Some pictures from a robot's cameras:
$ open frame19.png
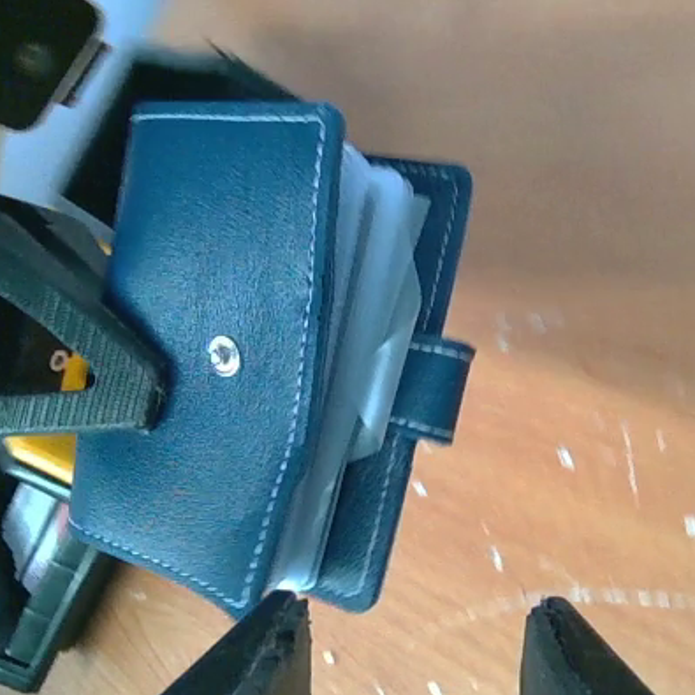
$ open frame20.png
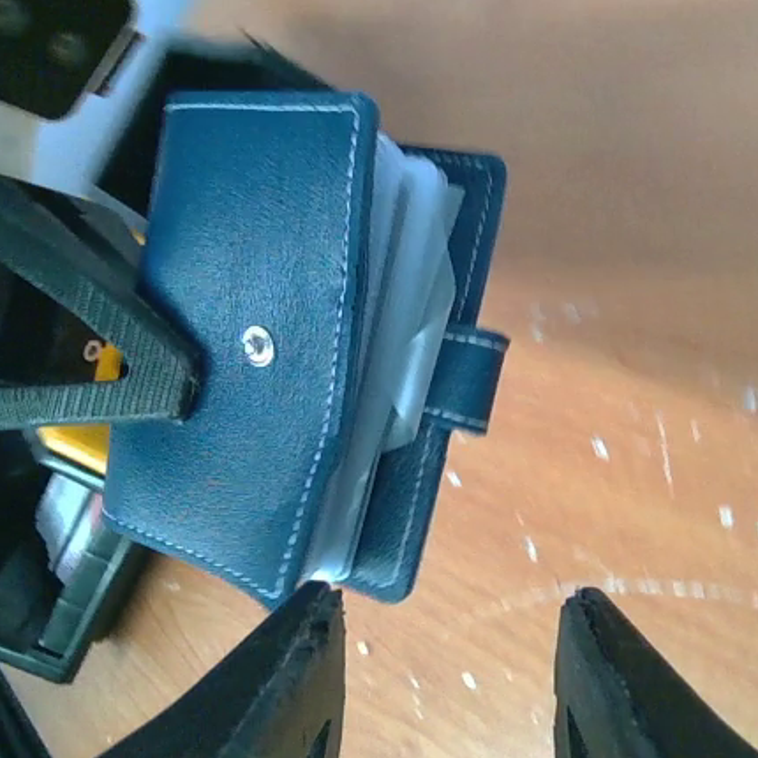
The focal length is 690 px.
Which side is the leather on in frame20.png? left
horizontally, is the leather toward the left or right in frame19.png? left
